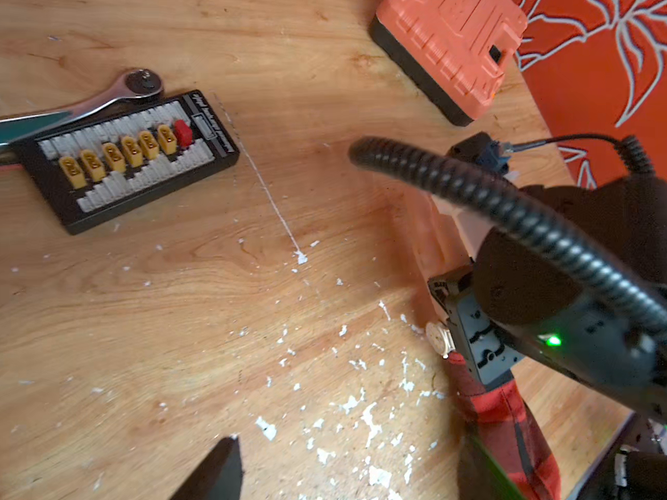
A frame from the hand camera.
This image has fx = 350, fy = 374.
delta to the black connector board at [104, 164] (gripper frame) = Left 7.3 inches, up 1.1 inches, forward 8.1 inches
